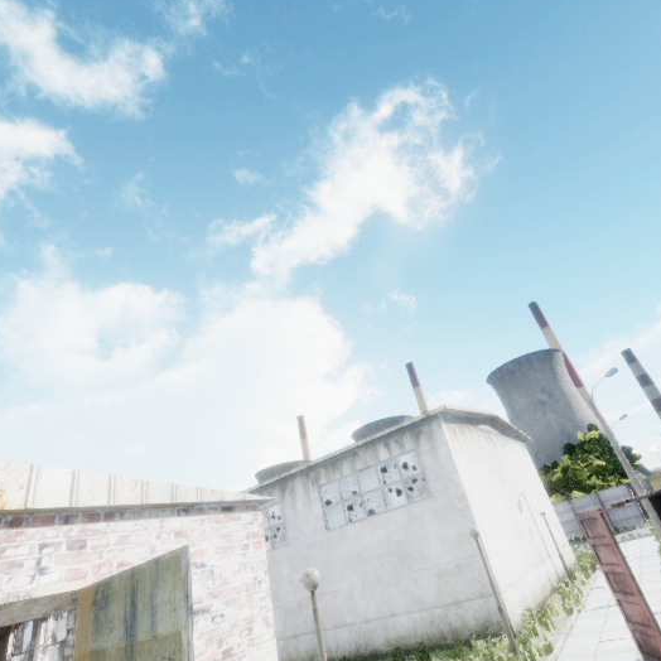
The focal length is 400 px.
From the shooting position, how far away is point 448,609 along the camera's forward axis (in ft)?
48.0

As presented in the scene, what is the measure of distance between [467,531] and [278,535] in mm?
28514

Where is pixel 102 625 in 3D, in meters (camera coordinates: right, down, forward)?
(-2.78, 3.67, 5.18)

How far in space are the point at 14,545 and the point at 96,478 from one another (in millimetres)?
1168

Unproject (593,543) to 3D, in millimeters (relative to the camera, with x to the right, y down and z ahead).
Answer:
(6429, 5246, 9385)

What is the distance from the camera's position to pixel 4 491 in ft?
18.2

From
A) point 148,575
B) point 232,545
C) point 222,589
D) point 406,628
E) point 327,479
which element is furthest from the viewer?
point 327,479

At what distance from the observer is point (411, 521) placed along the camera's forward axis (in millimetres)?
16445

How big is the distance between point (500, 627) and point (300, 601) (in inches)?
353

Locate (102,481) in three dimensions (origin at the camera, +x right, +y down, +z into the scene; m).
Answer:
(-3.49, 2.39, 6.52)

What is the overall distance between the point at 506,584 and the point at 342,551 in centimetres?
689

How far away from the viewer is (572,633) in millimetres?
11929

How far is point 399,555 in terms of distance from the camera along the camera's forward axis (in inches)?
643

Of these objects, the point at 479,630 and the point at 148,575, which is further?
the point at 479,630

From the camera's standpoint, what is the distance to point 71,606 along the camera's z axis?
5914mm

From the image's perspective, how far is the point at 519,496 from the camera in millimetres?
21374

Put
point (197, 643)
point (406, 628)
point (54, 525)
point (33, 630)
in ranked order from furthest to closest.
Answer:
point (33, 630), point (406, 628), point (197, 643), point (54, 525)

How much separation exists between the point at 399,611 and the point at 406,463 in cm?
1332

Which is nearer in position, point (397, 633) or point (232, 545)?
point (232, 545)

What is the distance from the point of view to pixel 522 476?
24175mm

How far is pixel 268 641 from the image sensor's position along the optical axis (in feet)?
25.0

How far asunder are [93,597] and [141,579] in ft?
4.07
